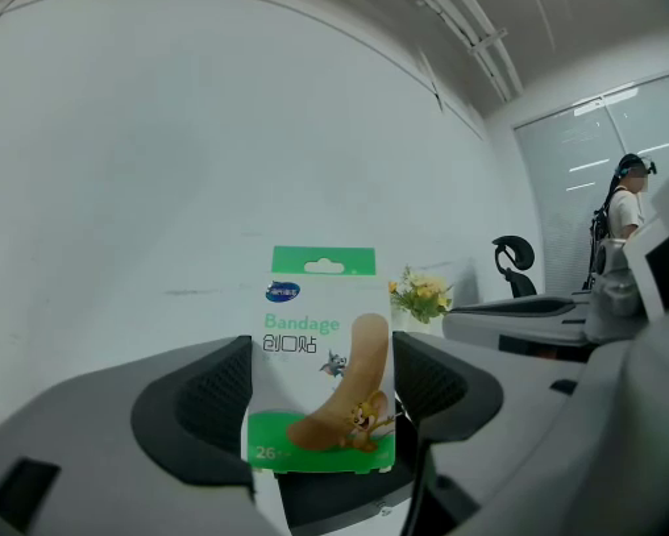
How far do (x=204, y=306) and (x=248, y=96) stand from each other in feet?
1.669

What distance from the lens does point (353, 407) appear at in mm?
85

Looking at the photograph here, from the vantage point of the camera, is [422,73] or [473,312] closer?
[473,312]

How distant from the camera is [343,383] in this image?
88 millimetres

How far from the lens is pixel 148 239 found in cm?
27.9

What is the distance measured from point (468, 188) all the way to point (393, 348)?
1.364m

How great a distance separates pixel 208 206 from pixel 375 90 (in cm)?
81.4

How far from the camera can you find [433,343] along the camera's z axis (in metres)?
0.073

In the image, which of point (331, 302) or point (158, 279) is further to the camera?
point (158, 279)

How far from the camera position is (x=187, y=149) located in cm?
30.7

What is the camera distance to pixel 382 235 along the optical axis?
1.960ft

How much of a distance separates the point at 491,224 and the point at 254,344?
1.775m

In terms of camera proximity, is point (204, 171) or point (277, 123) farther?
point (277, 123)

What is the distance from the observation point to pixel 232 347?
2.96 inches

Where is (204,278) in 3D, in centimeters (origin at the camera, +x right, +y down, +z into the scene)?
(-24.6, 2.5, 33.9)

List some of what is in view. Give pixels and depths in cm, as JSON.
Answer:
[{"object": "package", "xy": [321, 357], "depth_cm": 9.0}]

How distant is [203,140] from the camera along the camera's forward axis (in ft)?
1.060

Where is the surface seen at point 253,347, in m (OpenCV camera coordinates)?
(-0.037, 0.037, 0.087)
